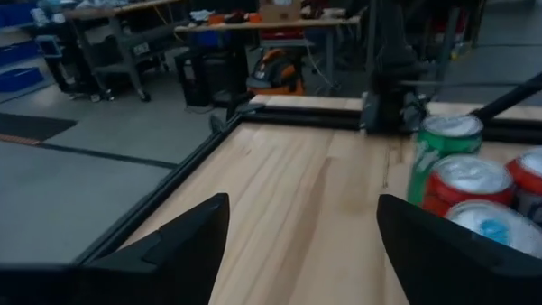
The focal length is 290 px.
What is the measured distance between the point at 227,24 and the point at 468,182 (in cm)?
290.1

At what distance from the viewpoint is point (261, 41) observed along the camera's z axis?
3.600 m

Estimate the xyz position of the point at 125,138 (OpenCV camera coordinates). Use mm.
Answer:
(-1301, -124, 2652)

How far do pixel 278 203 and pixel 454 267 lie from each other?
1.406ft

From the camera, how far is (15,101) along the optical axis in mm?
3924

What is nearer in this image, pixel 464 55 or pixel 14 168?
pixel 14 168

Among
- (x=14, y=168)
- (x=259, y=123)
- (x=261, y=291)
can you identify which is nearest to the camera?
(x=261, y=291)

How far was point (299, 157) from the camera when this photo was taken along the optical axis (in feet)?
1.974

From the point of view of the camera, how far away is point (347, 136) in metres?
0.652

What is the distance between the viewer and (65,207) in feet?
6.204

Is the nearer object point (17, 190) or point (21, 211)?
point (21, 211)

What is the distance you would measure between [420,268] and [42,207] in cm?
241.1

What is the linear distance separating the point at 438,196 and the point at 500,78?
331.4 cm

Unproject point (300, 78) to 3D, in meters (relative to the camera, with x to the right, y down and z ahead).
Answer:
(0.233, -0.570, 2.275)

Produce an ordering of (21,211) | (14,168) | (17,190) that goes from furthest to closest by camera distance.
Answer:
1. (14,168)
2. (17,190)
3. (21,211)

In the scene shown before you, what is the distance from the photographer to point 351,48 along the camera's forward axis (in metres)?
3.504

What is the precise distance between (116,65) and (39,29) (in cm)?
85.8

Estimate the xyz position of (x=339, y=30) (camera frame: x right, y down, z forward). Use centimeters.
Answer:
(71.1, -126.4, 301.4)

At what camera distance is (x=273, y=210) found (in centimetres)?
47.6

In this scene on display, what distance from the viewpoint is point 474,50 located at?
3.487 meters

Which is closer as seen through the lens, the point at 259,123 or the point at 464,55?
the point at 259,123

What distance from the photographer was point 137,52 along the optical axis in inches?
137.31

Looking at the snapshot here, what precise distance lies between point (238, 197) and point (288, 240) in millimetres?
135
